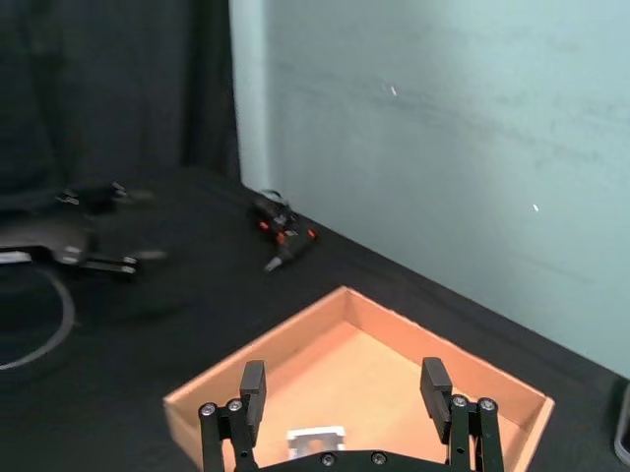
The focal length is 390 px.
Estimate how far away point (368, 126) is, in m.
0.84
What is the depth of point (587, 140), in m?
0.56
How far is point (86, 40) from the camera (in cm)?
70.2
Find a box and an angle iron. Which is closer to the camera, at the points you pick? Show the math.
Box: pixel (335, 383), depth ≈ 33.6 cm
Angle iron: pixel (315, 439), depth ≈ 25.1 cm
Compare the depths: 25.1 < 33.6
Closer to the camera: angle iron
